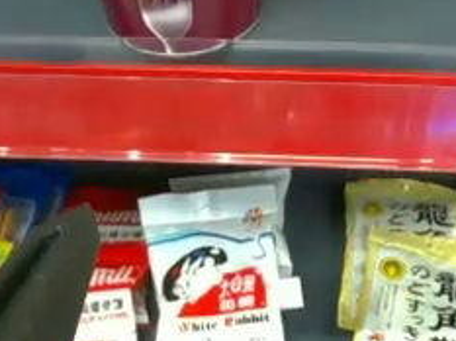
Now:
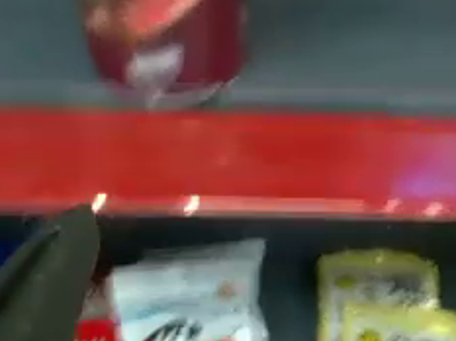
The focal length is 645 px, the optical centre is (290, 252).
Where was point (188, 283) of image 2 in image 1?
[214, 210]
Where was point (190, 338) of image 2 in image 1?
[215, 266]
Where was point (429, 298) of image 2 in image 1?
[453, 230]
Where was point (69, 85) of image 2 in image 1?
[85, 37]
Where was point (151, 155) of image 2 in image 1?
[167, 109]
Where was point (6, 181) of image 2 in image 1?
[28, 133]
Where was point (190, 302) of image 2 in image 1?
[216, 229]
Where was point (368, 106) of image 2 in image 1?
[384, 60]
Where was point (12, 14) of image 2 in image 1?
out of view
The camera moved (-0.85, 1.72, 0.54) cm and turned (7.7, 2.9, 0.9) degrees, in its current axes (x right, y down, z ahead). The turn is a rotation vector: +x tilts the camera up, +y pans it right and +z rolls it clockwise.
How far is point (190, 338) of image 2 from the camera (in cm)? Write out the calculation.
Match in image 1: (215, 266)
Lens distortion: small
With the camera's turn undone = (215, 266) rotated by (-7.7, -2.9, -0.9) degrees = (181, 355)
Parallax in y = 355 - 338 = 17 px
Pixels from centre = 355 - 252 = 103 px
Depth = (focal length × move down - pixels from centre × move ahead) / parallax = (645 × 1.72 - 103 × 0.54) / 17 = (1109.4 - 55.62) / 17 = 1053.78 / 17 = 62.0 cm
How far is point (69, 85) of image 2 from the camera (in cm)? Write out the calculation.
Match in image 1: (85, 37)
Lens distortion: small
With the camera's turn undone = (85, 37) rotated by (-7.7, -2.9, -0.9) degrees = (54, 130)
Parallax in y = 130 - 85 = 45 px
Pixels from centre = 130 - 252 = -122 px
Depth = (focal length × move down - pixels from centre × move ahead) / parallax = (645 × 1.72 - (-122) × 0.54) / 45 = (1109.4 - (-65.88)) / 45 = 1175.28 / 45 = 26.1 cm
